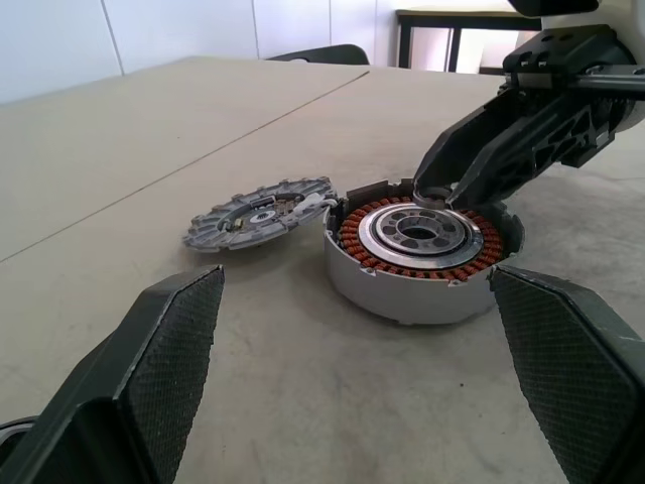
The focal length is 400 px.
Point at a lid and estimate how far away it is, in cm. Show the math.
Pixel: (256, 217)
Opposite edges: (184, 240), (334, 191)
Apparent size = √((334 − 184)² + (240 − 191)²) = 158 px
Physical size ≈ 8.8 cm
Depth = focal length × physical size ÷ apparent size = 400 × 8.8 ÷ 158 = 22.3 cm
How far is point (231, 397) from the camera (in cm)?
14.9
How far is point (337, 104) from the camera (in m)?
0.49
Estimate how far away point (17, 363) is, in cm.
17.3
